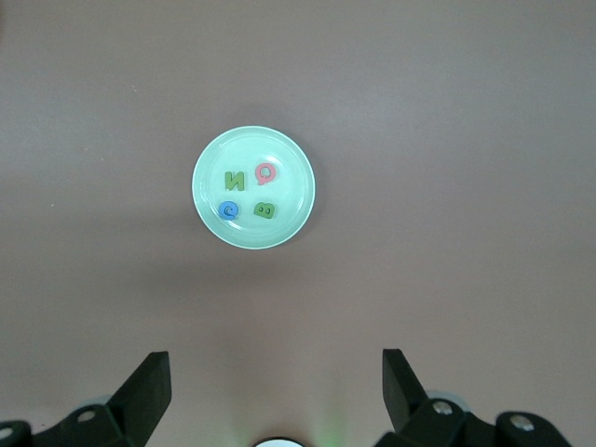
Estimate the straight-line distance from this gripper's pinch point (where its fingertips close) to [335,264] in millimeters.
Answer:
467

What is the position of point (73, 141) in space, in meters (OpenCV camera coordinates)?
(-0.377, -0.140, 0.593)

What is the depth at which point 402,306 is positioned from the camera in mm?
637

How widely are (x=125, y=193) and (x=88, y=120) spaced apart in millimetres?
130

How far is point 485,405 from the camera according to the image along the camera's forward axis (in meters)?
0.671

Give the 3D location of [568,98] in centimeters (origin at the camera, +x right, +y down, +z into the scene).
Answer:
(42.6, -20.1, 56.7)

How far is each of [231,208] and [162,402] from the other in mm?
477

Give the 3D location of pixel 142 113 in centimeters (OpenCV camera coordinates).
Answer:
(-25.6, -18.2, 58.4)

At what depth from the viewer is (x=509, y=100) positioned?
56.9cm

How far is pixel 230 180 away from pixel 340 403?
0.460 metres

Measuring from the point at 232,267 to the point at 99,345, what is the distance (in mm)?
297

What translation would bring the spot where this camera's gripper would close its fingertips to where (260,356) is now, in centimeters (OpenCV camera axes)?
(-6.2, 18.1, 49.6)

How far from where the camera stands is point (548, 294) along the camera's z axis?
2.062 ft

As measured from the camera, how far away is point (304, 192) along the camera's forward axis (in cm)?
59.2

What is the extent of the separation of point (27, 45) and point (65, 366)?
0.562 meters

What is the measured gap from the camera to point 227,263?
628mm

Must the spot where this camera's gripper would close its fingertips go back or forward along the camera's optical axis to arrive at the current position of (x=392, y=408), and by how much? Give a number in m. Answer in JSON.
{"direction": "back", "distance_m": 0.031}

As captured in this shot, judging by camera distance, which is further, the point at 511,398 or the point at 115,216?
the point at 511,398

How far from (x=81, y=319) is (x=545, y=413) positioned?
2.887ft

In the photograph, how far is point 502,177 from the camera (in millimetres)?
592

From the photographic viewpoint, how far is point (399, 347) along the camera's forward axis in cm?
65.2

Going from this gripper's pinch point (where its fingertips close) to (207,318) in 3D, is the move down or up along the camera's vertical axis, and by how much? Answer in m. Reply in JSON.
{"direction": "down", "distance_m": 0.110}

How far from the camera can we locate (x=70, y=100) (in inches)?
22.89

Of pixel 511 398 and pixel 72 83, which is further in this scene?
pixel 511 398

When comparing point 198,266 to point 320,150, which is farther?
point 198,266
